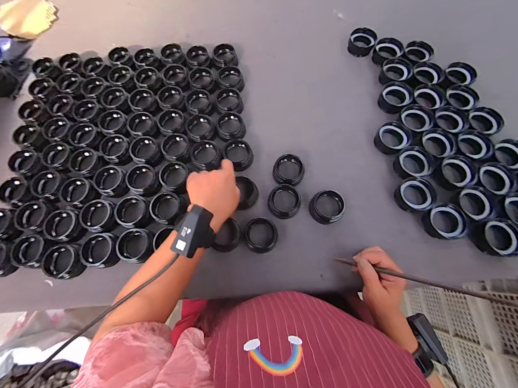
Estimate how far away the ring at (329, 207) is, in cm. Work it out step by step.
Edges: (308, 207), (345, 207)
Physical size ≈ 7.3 cm
Size in pixels = 345 - 308 = 37 px
Focal length ≈ 220 px
Distance = focal length * physical size / size in pixels = 220 * 7.3 / 37 = 43.4 cm
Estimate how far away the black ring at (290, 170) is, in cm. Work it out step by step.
Edges: (272, 170), (304, 170)
Physical size ≈ 6.9 cm
Size in pixels = 304 - 272 = 32 px
Distance = focal length * physical size / size in pixels = 220 * 6.9 / 32 = 47.4 cm
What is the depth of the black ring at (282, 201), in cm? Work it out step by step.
Edges: (284, 184), (284, 219)
Physical size ≈ 7.3 cm
Size in pixels = 219 - 184 = 35 px
Distance = focal length * physical size / size in pixels = 220 * 7.3 / 35 = 45.9 cm
